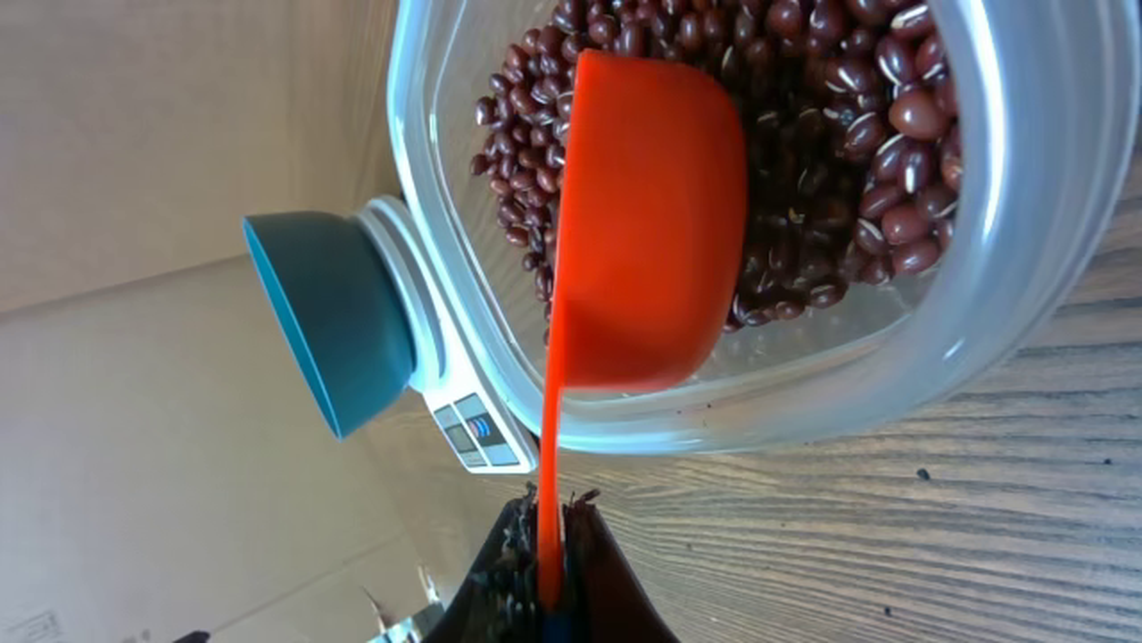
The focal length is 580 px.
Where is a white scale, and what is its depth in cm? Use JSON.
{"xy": [493, 443], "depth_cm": 40.2}
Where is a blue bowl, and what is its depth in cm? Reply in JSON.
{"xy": [334, 300], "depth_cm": 34.5}
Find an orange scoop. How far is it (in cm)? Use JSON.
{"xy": [652, 206], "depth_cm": 9.5}
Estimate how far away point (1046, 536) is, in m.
0.133
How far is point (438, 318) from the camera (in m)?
0.381
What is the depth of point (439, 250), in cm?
18.2
